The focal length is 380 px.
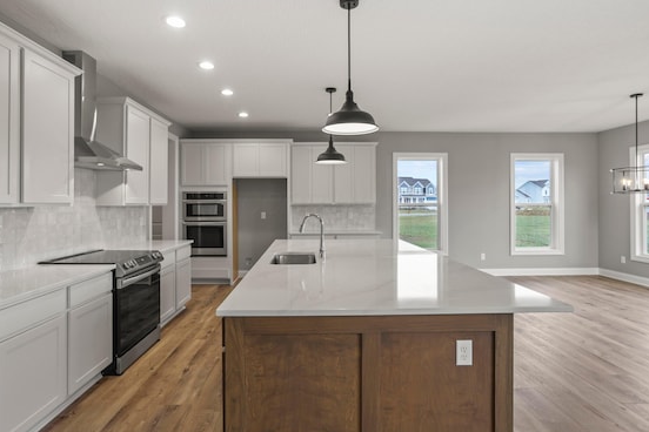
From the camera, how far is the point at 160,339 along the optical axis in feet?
12.2

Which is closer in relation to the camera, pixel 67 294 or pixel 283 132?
pixel 67 294

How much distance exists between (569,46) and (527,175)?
4.26 m

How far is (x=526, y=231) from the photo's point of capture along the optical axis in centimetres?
697

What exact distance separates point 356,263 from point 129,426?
1.73m

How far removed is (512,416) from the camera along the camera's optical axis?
1703 mm

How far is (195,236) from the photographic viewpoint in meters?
5.96

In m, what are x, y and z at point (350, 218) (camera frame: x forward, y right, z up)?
(6.55, 0.45, -0.05)

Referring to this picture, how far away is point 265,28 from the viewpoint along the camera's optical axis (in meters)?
2.73

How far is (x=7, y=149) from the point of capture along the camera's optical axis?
2.15 m

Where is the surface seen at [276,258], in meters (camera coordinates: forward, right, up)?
(3.18, -0.41, -0.36)

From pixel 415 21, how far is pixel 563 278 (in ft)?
19.1

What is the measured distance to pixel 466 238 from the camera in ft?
22.4

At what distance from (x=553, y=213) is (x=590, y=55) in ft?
14.3

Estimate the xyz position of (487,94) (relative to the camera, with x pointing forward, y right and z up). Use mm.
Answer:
(4450, 1927, 1445)

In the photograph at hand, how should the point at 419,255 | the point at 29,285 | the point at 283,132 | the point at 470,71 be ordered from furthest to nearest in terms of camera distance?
1. the point at 283,132
2. the point at 470,71
3. the point at 419,255
4. the point at 29,285

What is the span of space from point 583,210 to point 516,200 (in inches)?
47.2

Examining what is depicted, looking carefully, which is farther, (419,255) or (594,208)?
(594,208)

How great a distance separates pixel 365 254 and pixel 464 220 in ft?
14.0

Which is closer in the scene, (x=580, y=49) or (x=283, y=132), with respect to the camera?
(x=580, y=49)

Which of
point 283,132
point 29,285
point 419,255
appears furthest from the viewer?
point 283,132

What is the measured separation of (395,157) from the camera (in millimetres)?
6675

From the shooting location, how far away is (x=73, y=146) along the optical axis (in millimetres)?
2795
